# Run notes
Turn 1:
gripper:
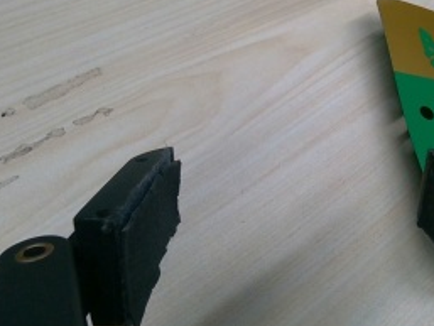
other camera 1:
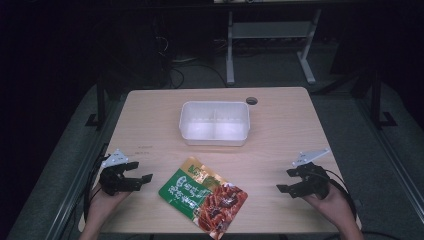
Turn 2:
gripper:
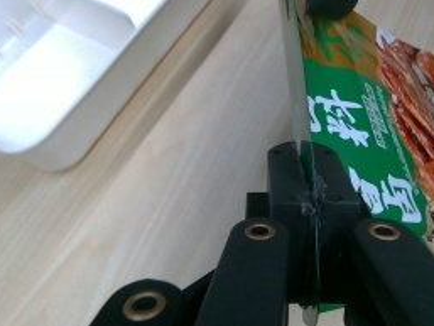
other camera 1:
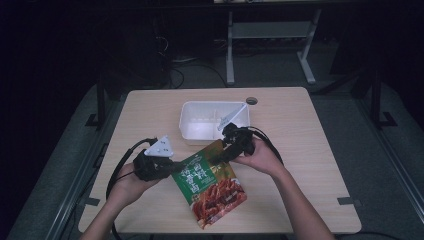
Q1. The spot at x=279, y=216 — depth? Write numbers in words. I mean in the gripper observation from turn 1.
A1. One hundred fifty-eight millimetres

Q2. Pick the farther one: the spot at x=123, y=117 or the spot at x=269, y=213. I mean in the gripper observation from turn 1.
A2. The spot at x=123, y=117

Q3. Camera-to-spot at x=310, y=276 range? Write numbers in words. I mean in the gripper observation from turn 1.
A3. One hundred forty-six millimetres

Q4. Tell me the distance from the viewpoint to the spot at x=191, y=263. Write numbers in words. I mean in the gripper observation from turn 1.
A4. One hundred fifty-one millimetres

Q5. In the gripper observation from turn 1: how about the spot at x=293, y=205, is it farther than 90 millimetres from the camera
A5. Yes

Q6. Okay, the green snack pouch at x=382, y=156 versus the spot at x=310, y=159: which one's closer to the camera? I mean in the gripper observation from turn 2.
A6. The spot at x=310, y=159

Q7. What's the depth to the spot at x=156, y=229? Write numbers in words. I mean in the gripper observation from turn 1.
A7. Eighty-eight millimetres

